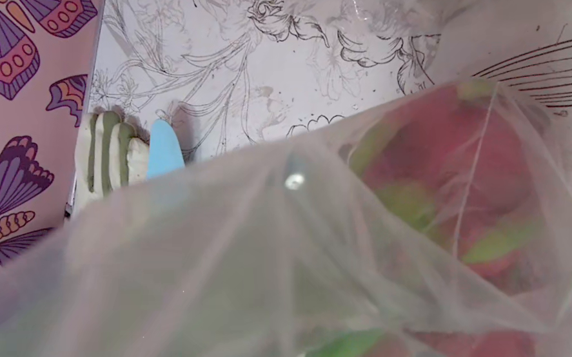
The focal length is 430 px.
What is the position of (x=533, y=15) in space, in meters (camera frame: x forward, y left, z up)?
(0.233, -0.146, 0.089)

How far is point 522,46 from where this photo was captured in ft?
0.78

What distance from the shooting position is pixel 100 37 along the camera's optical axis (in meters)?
0.53

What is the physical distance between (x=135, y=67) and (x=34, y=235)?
0.32 meters

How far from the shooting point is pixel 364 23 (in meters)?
0.30

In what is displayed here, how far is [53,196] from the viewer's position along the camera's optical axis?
0.67 meters

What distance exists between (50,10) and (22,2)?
3.1cm

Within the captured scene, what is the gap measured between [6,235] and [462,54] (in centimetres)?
62.7

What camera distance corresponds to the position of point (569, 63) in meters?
0.22

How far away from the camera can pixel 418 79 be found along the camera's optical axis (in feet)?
0.92

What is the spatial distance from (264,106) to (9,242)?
0.47 metres

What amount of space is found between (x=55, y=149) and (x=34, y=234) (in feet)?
0.39

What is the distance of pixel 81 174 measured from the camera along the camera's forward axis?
541 millimetres

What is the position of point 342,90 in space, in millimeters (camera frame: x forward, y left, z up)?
(321, -44, 63)

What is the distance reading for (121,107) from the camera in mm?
510

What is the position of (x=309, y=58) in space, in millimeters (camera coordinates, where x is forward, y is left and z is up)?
(339, -20, 90)

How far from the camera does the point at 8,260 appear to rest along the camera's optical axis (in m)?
0.66
